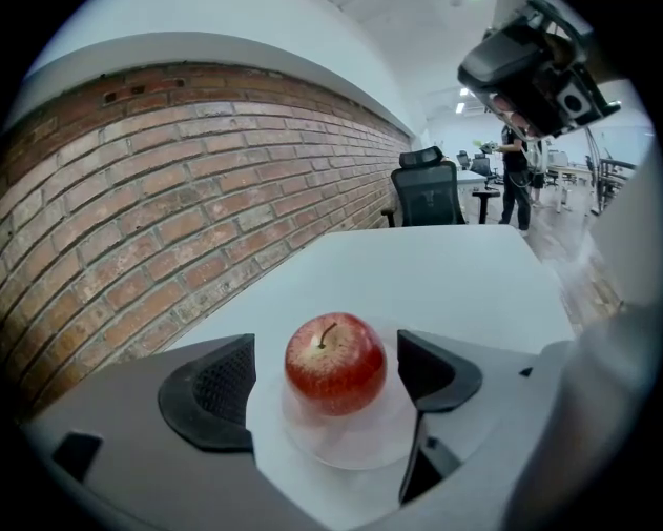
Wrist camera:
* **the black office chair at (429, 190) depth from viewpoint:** 102.9 cm.
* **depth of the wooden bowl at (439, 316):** Not in frame.
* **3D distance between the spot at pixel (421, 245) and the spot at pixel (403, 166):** 115.2 cm.
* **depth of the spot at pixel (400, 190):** 113.0 cm.
